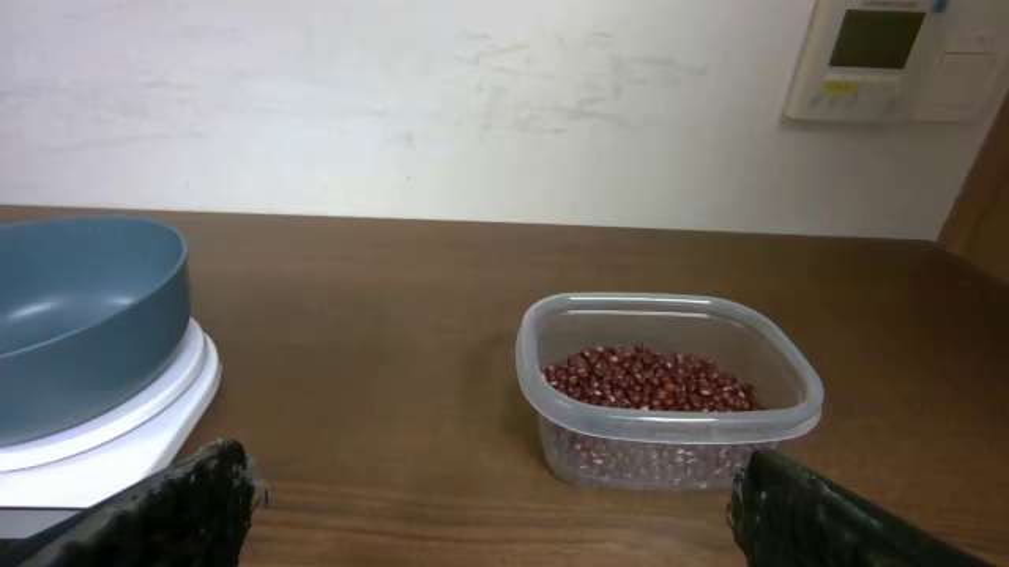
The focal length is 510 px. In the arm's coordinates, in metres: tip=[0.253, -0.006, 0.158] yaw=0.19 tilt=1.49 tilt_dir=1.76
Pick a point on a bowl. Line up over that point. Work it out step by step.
Bowl: at (92, 268)
Spot straight below the gripper: below the picture
Gap right in the picture ≈ -0.278 m
Gap up in the picture ≈ 0.240 m
Picture right, in the arm's axes = (cos(yaw), sin(yaw)) = (cos(0.19), sin(0.19)) = (0.982, 0.189)
Picture up, in the arm's axes = (-sin(yaw), cos(yaw)) = (-0.189, 0.982)
Move = gap right × picture right + gap up × picture up = -0.278 × (0.982, 0.189) + 0.240 × (-0.189, 0.982) = (-0.318, 0.183) m
Target = tip + move = (0.253, -0.006) + (-0.318, 0.183) = (-0.065, 0.177) m
Length of the move = √((-0.318)² + 0.183²) = 0.367 m
Lined up to begin with (within 0.02 m)? 0.367 ≥ 0.02, so no
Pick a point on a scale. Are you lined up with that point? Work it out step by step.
Scale: at (71, 466)
Spot straight below the gripper: below the picture
Gap right in the picture ≈ -0.221 m
Gap up in the picture ≈ 0.117 m
Picture right, in the arm's axes = (cos(yaw), sin(yaw)) = (cos(0.19), sin(0.19)) = (0.982, 0.189)
Picture up, in the arm's axes = (-sin(yaw), cos(yaw)) = (-0.189, 0.982)
Move = gap right × picture right + gap up × picture up = -0.221 × (0.982, 0.189) + 0.117 × (-0.189, 0.982) = (-0.239, 0.073) m
Target = tip + move = (0.253, -0.006) + (-0.239, 0.073) = (0.014, 0.067) m
Length of the move = √((-0.239)² + 0.073²) = 0.250 m
Lined up (within 0.02 m)? 0.250 ≥ 0.02, so no
